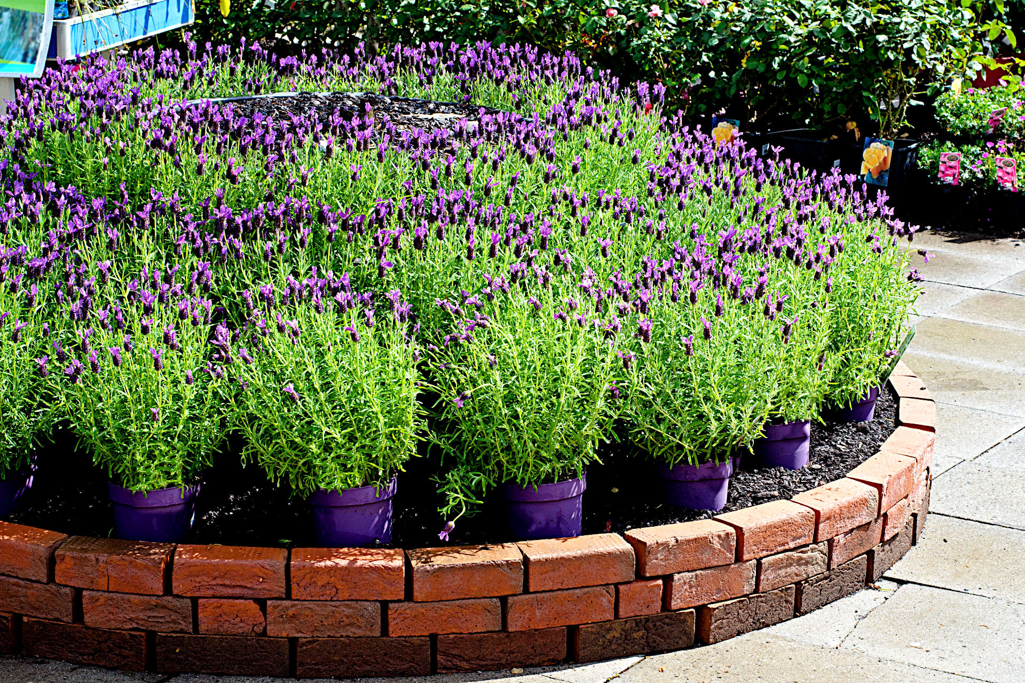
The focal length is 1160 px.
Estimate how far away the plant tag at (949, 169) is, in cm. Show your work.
Opposite edges: (950, 152), (947, 184)
Actual span ≈ 23.6 cm
Span in the image = √((950 - 947)² + (184 - 152)²) = 32 px
Distance = focal length · actual span / span in the image = 1160 · 23.6 / 32 = 855.5 cm
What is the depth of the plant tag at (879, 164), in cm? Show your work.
Opposite edges: (880, 139), (873, 184)
Actual span ≈ 34.0 cm
Span in the image = √((880 - 873)² + (184 - 139)²) = 46 px
Distance = focal length · actual span / span in the image = 1160 · 34.0 / 46 = 857.4 cm
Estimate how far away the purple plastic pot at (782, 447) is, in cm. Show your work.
Opposite edges: (754, 446), (809, 445)
Actual span ≈ 18.5 cm
Span in the image = √((809 - 754)² + (446 - 445)²) = 55 px
Distance = focal length · actual span / span in the image = 1160 · 18.5 / 55 = 390.2 cm
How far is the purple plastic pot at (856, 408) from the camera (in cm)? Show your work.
Opposite edges: (837, 419), (878, 393)
Actual span ≈ 17.8 cm
Span in the image = √((878 - 837)² + (419 - 393)²) = 49 px
Distance = focal length · actual span / span in the image = 1160 · 17.8 / 49 = 421.4 cm
